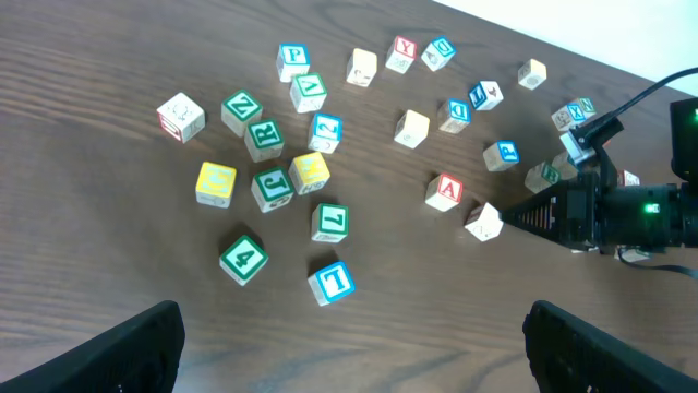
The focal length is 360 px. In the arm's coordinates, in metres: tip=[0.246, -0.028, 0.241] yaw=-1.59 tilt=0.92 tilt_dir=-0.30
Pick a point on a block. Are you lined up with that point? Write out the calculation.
Block: pixel (180, 114)
Spot straight below the gripper: (251, 343)
Gap right in the picture: about -0.092 m
Gap up in the picture: about 0.197 m
Picture right, in the arm's axes = (cos(yaw), sin(yaw)) = (cos(-1.59), sin(-1.59)) = (-0.019, -1.000)
Picture up, in the arm's axes = (-sin(yaw), cos(yaw)) = (1.000, -0.019)
Move = gap right * picture right + gap up * picture up = -0.092 * (-0.019, -1.000) + 0.197 * (1.000, -0.019) = (0.199, 0.088) m
Goal = tip + move = (0.246, -0.028) + (0.199, 0.088) = (0.445, 0.060) m
Distance to move = sqrt(0.199^2 + 0.088^2) = 0.218 m
Lined up (within 0.02 m)? 0.218 >= 0.02, so no
